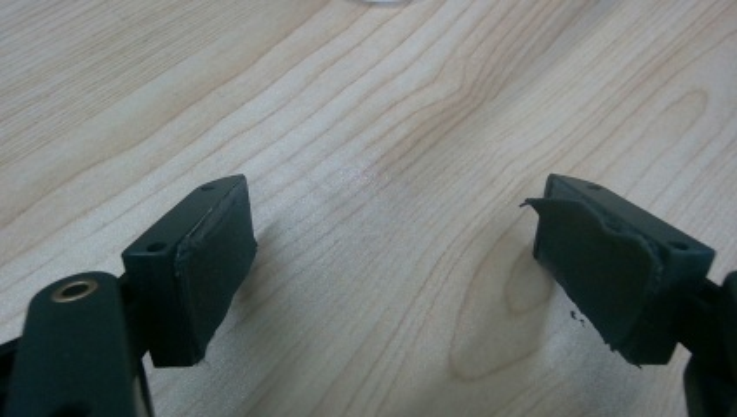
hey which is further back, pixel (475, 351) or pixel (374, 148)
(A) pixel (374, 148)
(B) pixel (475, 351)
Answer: A
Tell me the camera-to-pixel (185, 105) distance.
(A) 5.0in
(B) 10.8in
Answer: A
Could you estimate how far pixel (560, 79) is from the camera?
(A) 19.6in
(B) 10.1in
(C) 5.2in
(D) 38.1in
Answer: C
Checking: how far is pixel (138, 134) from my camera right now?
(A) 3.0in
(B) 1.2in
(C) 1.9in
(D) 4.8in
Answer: D
